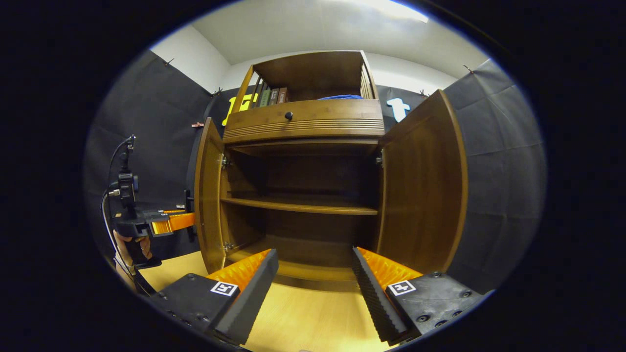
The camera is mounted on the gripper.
The camera depth at pixel (x=237, y=151) is 0.560 metres.
The camera depth at pixel (x=323, y=150) is 0.557 metres.
The camera depth at pixel (x=425, y=165) is 0.197 metres.
The camera depth at pixel (x=264, y=139) is 0.456 metres.
